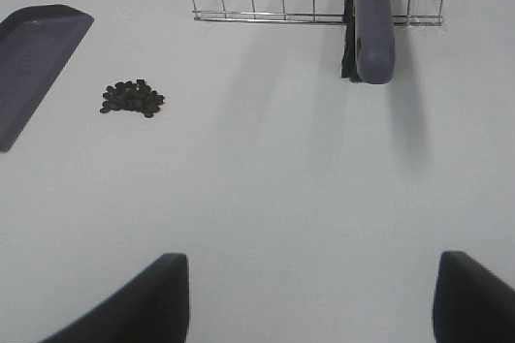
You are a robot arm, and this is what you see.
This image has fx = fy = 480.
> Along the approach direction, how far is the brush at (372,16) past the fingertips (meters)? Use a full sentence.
Measured along the approach axis, the fingertips are short of the brush at (372,16) by 0.260 meters.
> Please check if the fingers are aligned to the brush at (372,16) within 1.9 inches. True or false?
False
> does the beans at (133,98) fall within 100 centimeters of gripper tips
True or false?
True
